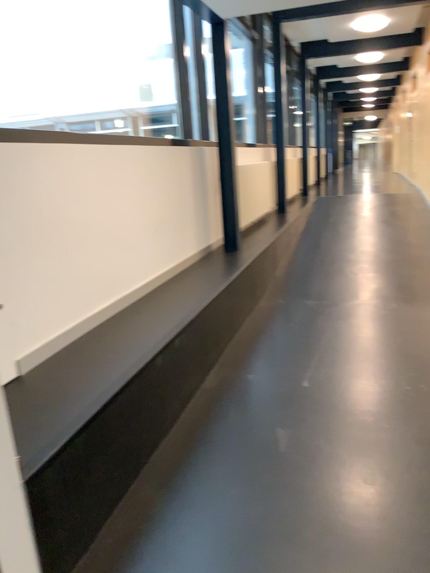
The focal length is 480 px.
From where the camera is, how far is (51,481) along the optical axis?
1.64m

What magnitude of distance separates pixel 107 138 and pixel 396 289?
307cm

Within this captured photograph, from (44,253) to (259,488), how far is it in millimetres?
1540

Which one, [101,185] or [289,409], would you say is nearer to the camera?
[289,409]

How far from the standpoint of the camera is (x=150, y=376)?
7.97 ft

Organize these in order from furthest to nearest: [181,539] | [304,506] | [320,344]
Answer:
[320,344] > [304,506] > [181,539]

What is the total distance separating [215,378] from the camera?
3146mm

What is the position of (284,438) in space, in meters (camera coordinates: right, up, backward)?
(0.36, -0.80, -2.41)

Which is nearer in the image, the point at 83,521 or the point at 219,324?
the point at 83,521

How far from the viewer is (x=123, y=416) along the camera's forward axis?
215cm

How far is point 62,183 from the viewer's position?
2582 millimetres

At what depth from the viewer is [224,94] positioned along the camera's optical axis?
4.62m

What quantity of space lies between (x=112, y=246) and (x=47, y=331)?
852 millimetres

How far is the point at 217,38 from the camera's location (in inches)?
177

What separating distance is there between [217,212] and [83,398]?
10.8 ft

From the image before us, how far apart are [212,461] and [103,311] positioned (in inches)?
47.3

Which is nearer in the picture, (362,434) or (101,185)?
(362,434)

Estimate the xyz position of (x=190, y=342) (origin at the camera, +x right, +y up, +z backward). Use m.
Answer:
(-0.15, -0.39, -3.01)

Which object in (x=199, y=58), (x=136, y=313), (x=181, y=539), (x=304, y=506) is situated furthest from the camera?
(x=199, y=58)

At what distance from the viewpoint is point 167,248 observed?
4.08m

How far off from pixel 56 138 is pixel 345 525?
7.36ft

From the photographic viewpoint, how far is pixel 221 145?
4695 millimetres

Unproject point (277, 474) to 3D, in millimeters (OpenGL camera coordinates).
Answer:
(286, -873, -2137)
